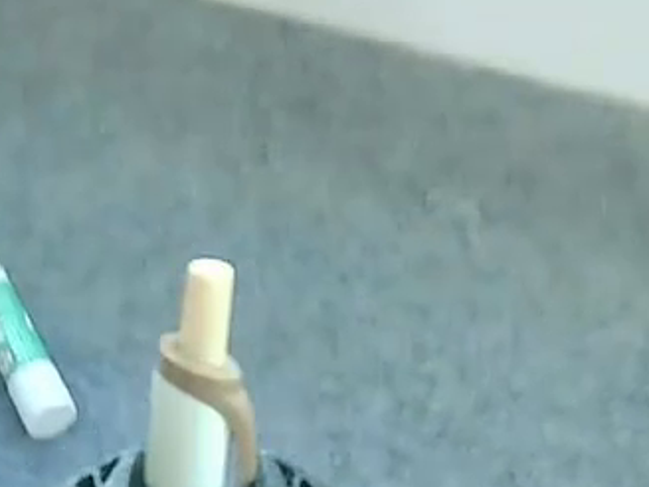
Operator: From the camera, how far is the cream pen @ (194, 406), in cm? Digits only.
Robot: 11
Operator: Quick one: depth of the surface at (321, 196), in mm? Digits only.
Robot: 421
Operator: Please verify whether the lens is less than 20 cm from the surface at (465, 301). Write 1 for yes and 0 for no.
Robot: 0
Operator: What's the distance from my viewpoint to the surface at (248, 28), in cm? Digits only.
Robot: 51
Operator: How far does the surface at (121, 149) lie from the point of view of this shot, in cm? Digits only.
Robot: 44
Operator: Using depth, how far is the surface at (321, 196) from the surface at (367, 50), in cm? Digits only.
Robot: 11
